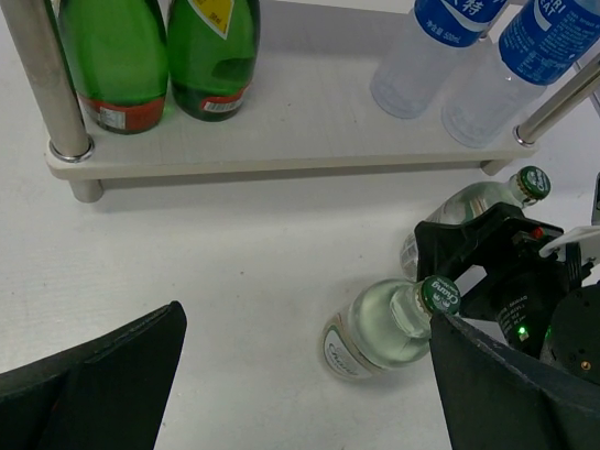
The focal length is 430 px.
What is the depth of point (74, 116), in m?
0.292
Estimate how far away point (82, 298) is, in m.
0.350
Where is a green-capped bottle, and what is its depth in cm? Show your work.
Position in the image: (213, 33)
Endpoints: (168, 60), (254, 60)
Apparent span = 254 - 168 = 86 px
True span ~ 6.3 cm
Depth = focal length * true span / apparent span = 430 * 6.3 / 86 = 31.5 cm
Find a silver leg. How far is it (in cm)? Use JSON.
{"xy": [88, 191], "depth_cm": 36.6}
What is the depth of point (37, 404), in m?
0.074
